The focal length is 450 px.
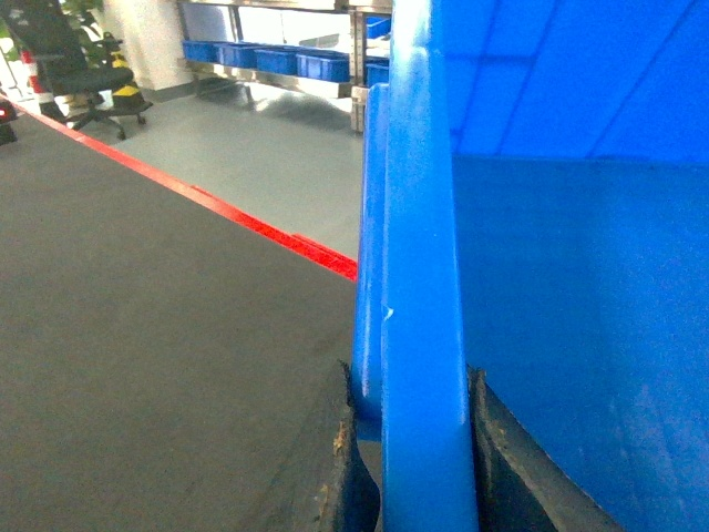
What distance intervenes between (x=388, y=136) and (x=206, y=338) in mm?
428

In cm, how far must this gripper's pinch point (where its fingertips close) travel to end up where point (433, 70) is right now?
8.5

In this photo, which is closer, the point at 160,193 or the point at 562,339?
the point at 562,339

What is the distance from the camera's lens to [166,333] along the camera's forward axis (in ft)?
1.626

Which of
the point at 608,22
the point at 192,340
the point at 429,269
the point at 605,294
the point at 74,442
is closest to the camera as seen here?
the point at 429,269

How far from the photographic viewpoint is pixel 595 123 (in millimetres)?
272

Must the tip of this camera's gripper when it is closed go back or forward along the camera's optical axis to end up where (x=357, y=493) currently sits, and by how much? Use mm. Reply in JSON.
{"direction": "back", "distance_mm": 28}

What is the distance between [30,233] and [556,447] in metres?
0.788

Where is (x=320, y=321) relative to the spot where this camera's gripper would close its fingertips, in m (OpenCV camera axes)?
(-0.058, 0.030, 0.405)

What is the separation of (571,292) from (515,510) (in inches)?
8.58

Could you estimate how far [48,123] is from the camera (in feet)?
3.503

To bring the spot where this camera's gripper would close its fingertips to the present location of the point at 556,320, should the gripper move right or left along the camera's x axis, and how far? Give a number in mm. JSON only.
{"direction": "right", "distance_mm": 101}

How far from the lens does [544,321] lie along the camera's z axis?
0.255 m

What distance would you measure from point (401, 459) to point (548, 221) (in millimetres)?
246

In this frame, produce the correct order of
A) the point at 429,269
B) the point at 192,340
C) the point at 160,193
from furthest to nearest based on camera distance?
the point at 160,193, the point at 192,340, the point at 429,269

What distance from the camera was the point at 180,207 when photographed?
29.43 inches

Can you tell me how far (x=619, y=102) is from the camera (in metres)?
0.257

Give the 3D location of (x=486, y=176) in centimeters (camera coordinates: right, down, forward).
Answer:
(8.0, -6.5, 29.5)

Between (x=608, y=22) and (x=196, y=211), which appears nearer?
(x=608, y=22)

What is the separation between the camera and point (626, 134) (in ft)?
0.918

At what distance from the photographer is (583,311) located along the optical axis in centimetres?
25.8

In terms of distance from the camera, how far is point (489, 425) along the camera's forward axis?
77mm

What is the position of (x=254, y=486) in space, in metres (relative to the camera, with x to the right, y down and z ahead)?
(-0.086, 0.165, 0.349)

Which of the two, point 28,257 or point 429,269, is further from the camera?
point 28,257

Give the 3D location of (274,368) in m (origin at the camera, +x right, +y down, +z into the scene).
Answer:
(-0.090, 0.094, 0.449)

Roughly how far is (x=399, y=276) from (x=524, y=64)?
0.198m

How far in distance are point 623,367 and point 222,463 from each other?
304 millimetres
